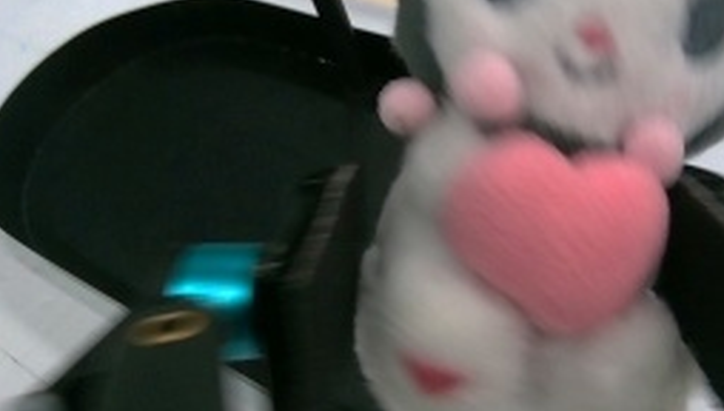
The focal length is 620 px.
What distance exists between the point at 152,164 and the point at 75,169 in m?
0.041

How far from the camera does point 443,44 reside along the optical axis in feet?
0.272

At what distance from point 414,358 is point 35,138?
31.0 centimetres

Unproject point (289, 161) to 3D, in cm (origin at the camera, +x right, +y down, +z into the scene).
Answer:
(-3.2, -2.1, 29.3)

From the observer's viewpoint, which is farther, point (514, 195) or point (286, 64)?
point (286, 64)

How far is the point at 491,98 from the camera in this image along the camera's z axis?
79 millimetres

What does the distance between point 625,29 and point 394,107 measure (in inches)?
1.41

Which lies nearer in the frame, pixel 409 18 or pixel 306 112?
pixel 409 18

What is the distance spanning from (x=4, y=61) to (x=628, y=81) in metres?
0.411

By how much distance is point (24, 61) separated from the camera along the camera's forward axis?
1.285ft

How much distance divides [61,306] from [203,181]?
0.256 ft

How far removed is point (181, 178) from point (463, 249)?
0.807 feet

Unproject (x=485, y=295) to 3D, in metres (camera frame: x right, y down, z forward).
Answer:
(0.016, 0.012, 0.080)

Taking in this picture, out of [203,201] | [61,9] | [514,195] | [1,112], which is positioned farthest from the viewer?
[61,9]

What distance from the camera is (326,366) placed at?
0.262ft

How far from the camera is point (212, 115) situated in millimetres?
324

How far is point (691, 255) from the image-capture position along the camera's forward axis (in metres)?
0.081

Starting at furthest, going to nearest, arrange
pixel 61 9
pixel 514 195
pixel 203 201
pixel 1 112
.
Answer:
pixel 61 9 → pixel 1 112 → pixel 203 201 → pixel 514 195

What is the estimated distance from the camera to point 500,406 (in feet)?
0.277

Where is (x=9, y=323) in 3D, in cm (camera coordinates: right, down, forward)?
(-14.6, 4.9, 28.1)

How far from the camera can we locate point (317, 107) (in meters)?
0.308

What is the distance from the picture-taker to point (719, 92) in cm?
7.7

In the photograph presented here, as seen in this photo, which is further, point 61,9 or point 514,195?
point 61,9
